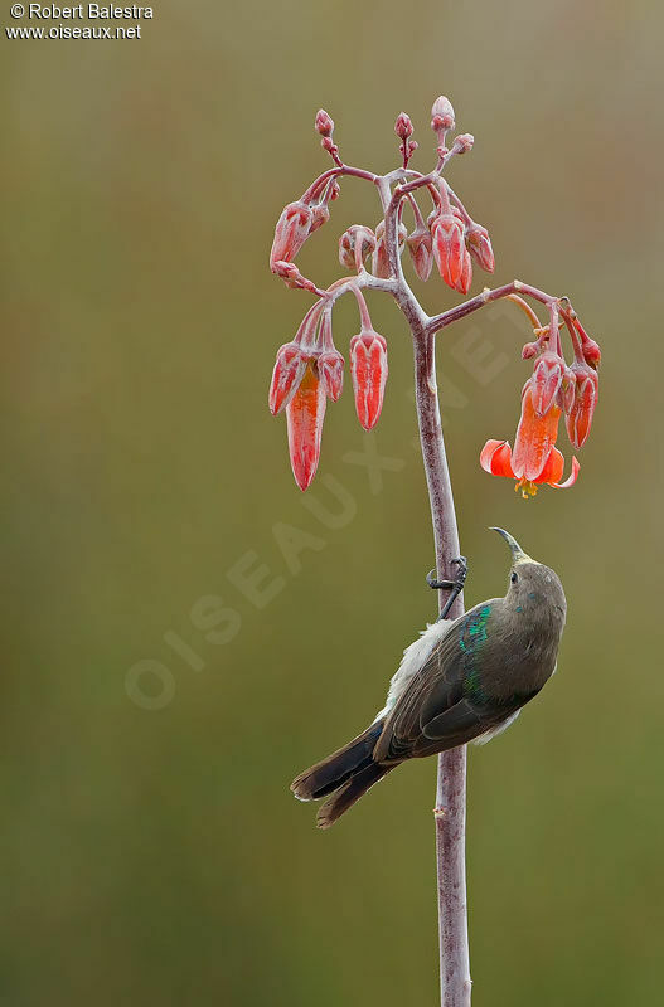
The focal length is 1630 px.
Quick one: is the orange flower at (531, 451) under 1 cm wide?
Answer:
No
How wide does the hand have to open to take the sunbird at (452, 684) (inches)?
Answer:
roughly 1.4 in
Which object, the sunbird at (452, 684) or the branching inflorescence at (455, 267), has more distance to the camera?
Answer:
I'd go with the sunbird.
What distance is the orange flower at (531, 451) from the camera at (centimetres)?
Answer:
I'd say 43.1 cm.
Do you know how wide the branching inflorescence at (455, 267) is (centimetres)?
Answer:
Maybe 10.0 cm.
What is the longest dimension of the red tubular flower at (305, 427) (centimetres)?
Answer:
Probably 3.2 cm.
